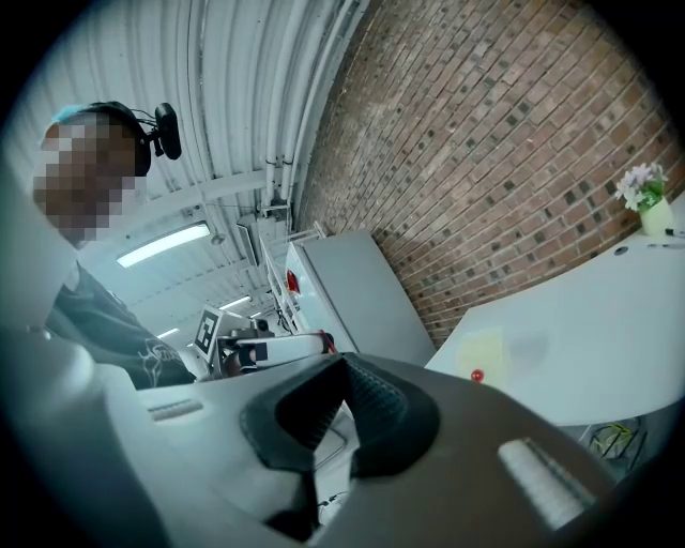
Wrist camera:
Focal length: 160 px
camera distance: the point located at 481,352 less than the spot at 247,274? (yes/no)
Yes
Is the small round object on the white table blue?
No, the small round object is red.
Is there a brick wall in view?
Yes, there is.
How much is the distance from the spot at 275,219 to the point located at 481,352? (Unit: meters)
2.4 m
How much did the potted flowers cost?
Can't tell from the photo.
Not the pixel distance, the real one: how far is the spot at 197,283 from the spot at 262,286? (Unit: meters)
1.7 m
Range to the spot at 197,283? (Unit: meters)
2.6 m
